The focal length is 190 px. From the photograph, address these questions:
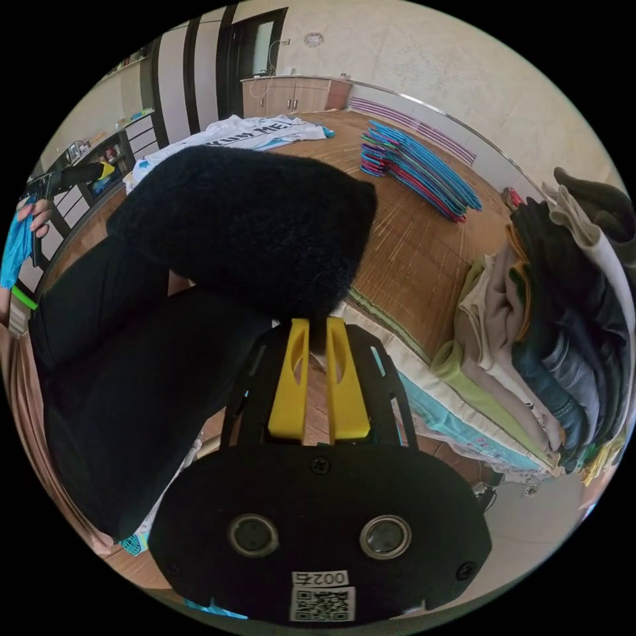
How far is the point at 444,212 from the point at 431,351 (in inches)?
16.61

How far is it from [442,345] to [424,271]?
0.133 meters

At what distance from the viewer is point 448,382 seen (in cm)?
21.4

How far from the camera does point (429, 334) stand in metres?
0.251

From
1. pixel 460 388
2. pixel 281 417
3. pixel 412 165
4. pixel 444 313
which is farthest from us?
pixel 412 165

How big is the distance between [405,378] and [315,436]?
564 mm

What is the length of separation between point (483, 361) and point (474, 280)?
0.184 meters

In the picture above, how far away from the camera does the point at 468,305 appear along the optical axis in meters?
0.233

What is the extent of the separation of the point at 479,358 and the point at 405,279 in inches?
6.38

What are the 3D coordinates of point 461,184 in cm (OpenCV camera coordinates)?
(32.9, -31.8, 28.3)

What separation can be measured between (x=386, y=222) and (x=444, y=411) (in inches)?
14.02

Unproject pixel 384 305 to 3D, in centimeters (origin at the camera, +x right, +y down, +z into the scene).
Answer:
(9.1, -2.3, 25.2)

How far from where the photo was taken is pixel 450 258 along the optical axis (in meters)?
0.330

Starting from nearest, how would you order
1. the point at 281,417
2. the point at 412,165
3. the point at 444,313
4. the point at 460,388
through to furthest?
the point at 281,417 → the point at 460,388 → the point at 444,313 → the point at 412,165

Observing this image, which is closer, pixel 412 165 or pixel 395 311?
pixel 395 311

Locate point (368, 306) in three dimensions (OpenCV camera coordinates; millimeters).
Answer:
(65, -21, 247)

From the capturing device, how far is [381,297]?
0.839ft

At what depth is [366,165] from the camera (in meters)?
0.388

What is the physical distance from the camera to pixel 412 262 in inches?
11.66

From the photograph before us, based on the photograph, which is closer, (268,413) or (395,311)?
(268,413)

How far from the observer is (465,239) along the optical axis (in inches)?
15.07

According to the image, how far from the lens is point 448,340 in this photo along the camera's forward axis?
0.254 m

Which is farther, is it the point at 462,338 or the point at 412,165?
the point at 412,165
